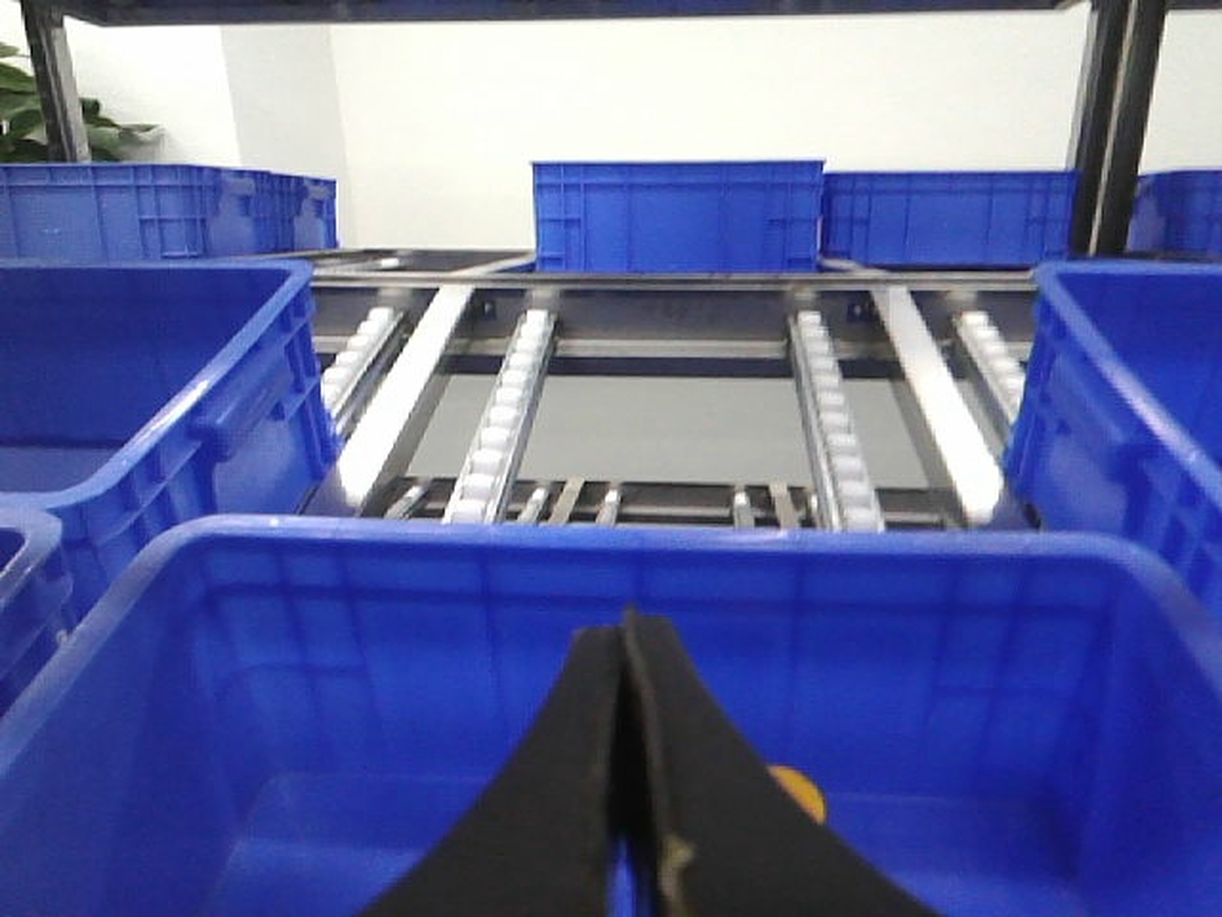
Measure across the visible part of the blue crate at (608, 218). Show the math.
True span: about 38.8 cm
Opposite edges: (537, 218), (818, 216)
Apparent span = sqrt((818 - 537)^2 + (218 - 216)^2) = 281 px
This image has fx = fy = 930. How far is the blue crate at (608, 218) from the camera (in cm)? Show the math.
Distance = focal length * true span / apparent span = 930 * 38.8 / 281 = 128.4 cm
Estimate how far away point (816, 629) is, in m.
0.413
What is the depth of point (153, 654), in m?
0.389
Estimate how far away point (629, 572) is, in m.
0.403
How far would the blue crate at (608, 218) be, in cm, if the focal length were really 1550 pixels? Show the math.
Distance = focal length * true span / apparent span = 1550 * 38.8 / 281 = 214.0 cm
